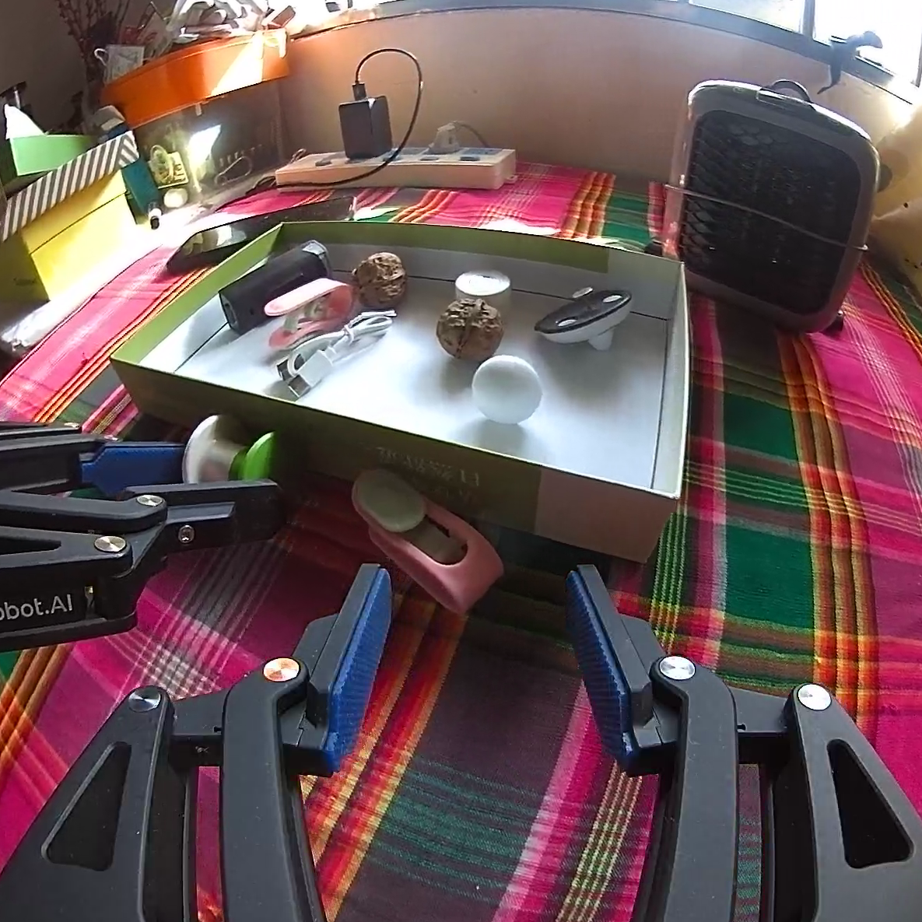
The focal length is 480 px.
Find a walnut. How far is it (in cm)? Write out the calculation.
Pixel: (470, 326)
Endpoints: (437, 323), (503, 334)
Span in pixels = sqrt((503 - 437)^2 + (334 - 323)^2) = 67 px
True span: about 2.8 cm
Depth = focal length * true span / span in pixels = 480 * 2.8 / 67 = 20.1 cm
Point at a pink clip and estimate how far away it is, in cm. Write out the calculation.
Pixel: (439, 551)
Endpoints: (396, 563), (444, 509)
Span in pixels = sqrt((444 - 396)^2 + (563 - 509)^2) = 72 px
True span: about 2.0 cm
Depth = focal length * true span / span in pixels = 480 * 2.0 / 72 = 13.3 cm
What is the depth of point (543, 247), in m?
0.222
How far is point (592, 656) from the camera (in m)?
0.091
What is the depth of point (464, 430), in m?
0.180
